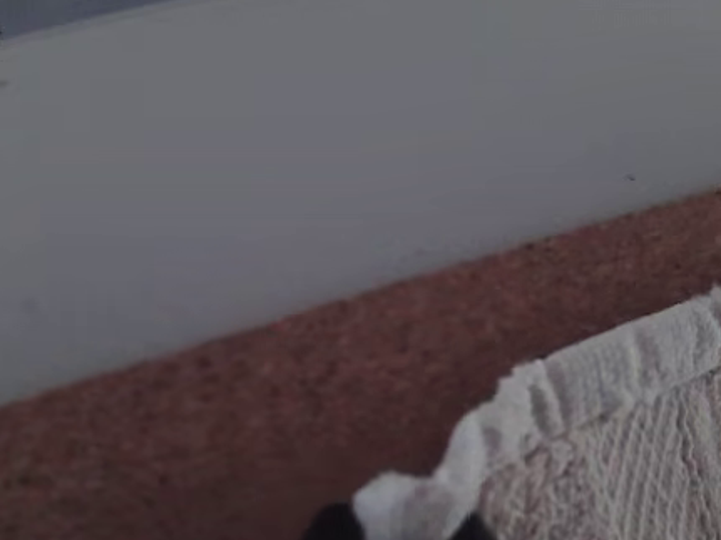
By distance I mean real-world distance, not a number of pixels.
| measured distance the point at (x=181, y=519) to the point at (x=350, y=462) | 0.022 meters. |
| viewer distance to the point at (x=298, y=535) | 0.106 meters. |
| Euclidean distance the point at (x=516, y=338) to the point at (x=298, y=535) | 0.040 meters. |
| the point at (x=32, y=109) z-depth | 0.113 meters. |
